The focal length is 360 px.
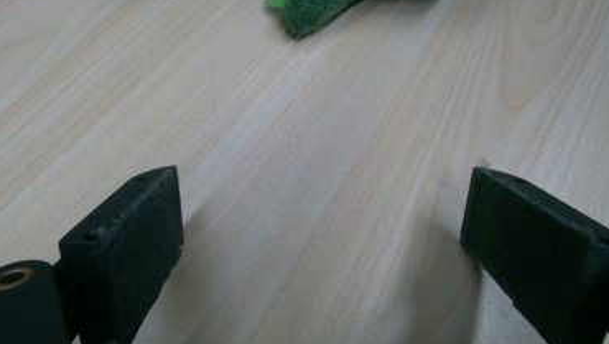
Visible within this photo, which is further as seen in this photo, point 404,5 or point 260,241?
point 404,5

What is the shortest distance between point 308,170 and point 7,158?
9.8 centimetres

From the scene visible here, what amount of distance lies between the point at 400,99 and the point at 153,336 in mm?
106

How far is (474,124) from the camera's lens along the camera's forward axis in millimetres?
124

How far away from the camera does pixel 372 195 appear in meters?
0.111

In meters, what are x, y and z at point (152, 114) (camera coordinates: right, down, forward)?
(-0.053, -0.020, 0.122)

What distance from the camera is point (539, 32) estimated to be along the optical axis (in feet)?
0.478

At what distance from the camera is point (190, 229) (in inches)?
4.10

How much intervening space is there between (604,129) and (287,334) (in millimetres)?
125

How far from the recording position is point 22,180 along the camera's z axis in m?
0.109

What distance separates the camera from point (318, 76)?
132 millimetres

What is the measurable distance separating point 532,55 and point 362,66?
0.067 m

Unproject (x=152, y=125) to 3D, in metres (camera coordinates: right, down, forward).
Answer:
(-0.052, -0.016, 0.119)

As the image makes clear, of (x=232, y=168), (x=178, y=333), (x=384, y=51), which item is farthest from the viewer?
(x=384, y=51)

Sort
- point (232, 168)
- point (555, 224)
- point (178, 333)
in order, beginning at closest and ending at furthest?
point (555, 224) < point (178, 333) < point (232, 168)

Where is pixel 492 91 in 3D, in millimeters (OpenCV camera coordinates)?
(68, -29, 131)

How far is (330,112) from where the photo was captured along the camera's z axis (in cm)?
12.4

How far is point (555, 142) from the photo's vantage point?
0.122m

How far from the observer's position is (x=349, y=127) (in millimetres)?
122

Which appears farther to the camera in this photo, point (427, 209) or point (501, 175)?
point (427, 209)

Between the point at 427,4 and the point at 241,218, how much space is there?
0.119 metres

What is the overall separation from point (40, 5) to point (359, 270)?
0.167 meters

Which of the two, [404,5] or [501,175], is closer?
[501,175]
